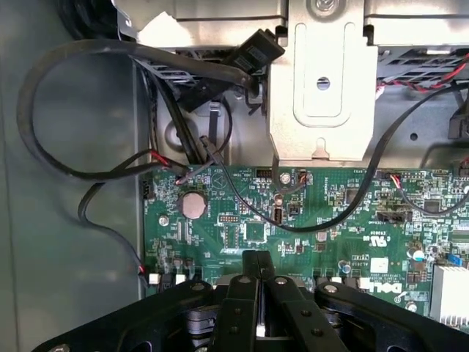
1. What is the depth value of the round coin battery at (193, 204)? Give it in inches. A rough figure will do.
9 in
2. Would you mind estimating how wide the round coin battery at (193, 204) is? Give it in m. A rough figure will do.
0.02 m
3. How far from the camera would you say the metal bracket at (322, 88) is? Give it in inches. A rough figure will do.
5 in
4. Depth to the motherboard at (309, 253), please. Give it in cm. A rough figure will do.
22 cm
